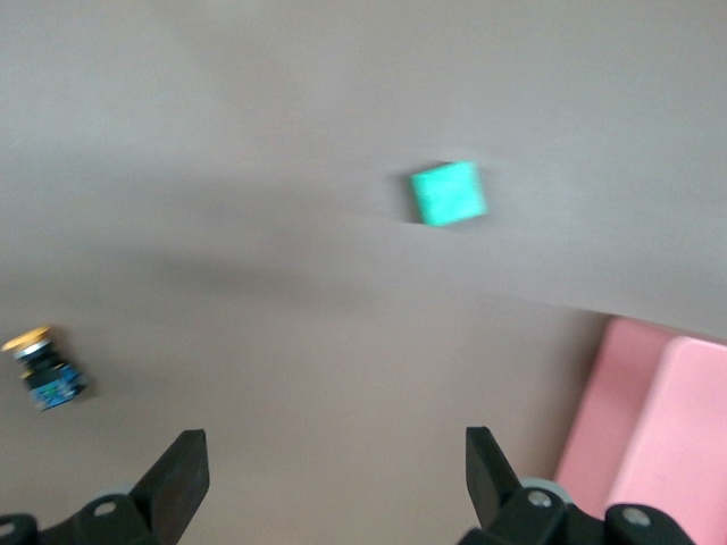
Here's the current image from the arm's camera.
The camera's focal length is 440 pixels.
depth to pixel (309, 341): 18 inches
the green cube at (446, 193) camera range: 15 inches
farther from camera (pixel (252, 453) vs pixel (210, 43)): Pixel (252, 453)
